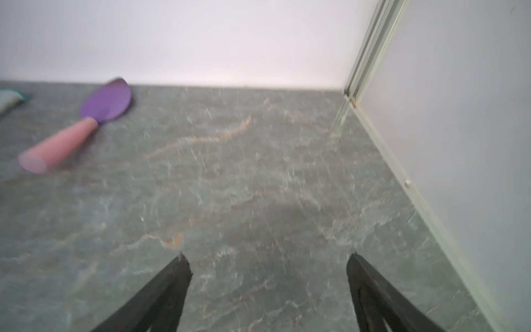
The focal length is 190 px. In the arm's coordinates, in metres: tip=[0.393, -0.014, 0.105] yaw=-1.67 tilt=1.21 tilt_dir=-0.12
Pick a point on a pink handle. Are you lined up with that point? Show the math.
Pink handle: at (72, 136)
Spot straight below the gripper: (261, 301)
Gap right in the picture ~ -0.258 m
Gap up in the picture ~ 0.163 m
Picture right, in the arm's axes = (cos(yaw), sin(yaw)) = (cos(-1.67), sin(-1.67)) = (-0.099, -0.995)
Picture up, in the arm's axes = (-sin(yaw), cos(yaw)) = (0.995, -0.099)
Move = gap right * picture right + gap up * picture up = -0.258 * (-0.099, -0.995) + 0.163 * (0.995, -0.099) = (0.188, 0.241) m
Target = tip + move = (0.393, -0.014) + (0.188, 0.241) = (0.581, 0.227) m
Distance to move = sqrt(0.188**2 + 0.241**2) = 0.306 m
Lined up (within 0.02 m)? 0.306 >= 0.02, so no
